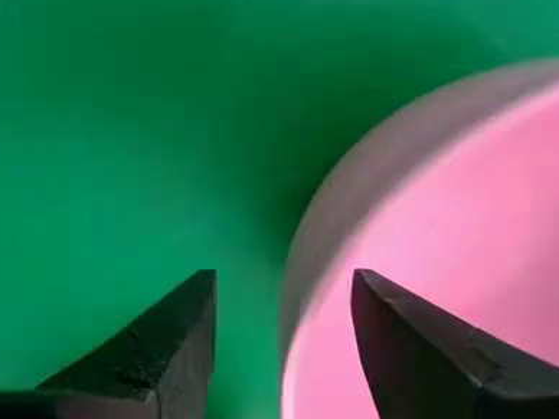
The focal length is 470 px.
Does the pink bowl at 542,261 sit on the left-hand side of the gripper in this picture? (yes/no)
Answer:
no
What's the along-axis gap between the gripper tips and the pink bowl at 542,261?
Answer:
0.052 m
